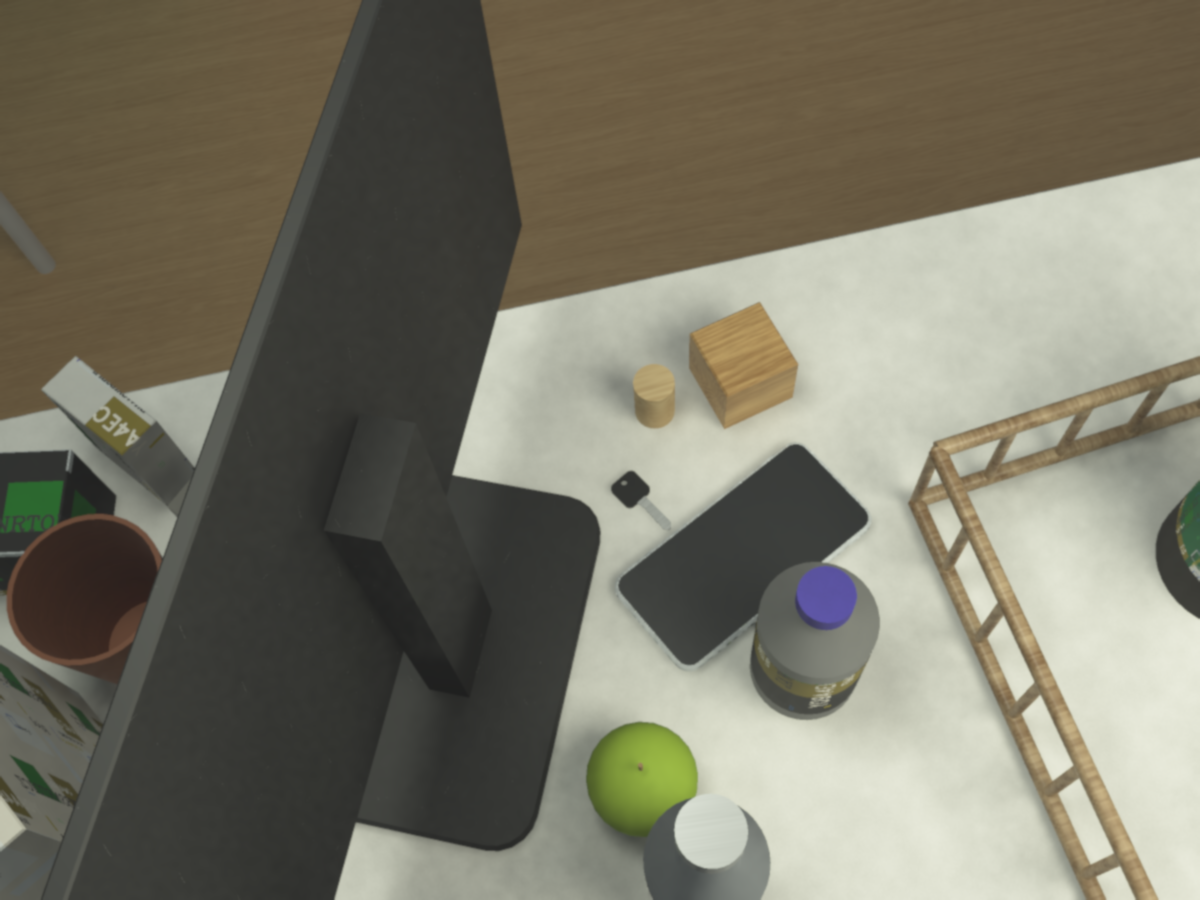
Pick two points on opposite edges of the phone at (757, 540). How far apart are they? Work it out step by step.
Physical size ≈ 15.4 cm
Edges: (647, 631), (836, 477)
Size in pixels = √((836 - 647)² + (631 - 477)²) = 244 px
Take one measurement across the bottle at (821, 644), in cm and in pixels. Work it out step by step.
Physical size ≈ 6.1 cm
Edges: (757, 619), (866, 662)
Size in pixels = √((866 - 757)² + (662 - 619)²) = 117 px
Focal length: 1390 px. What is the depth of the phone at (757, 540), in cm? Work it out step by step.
Distance from the camera = focal length × physical size / size in pixels = 1390 × 15.4 / 244 = 87.7 cm
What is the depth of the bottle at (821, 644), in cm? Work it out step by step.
Distance from the camera = focal length × physical size / size in pixels = 1390 × 6.1 / 117 = 72.5 cm
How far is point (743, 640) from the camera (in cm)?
83.9
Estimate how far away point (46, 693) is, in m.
0.754
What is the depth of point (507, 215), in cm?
81.8
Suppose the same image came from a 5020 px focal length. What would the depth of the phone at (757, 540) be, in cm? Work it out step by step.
Distance from the camera = focal length × physical size / size in pixels = 5020 × 15.4 / 244 = 316.8 cm
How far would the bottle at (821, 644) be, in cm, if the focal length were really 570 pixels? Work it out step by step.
Distance from the camera = focal length × physical size / size in pixels = 570 × 6.1 / 117 = 29.7 cm
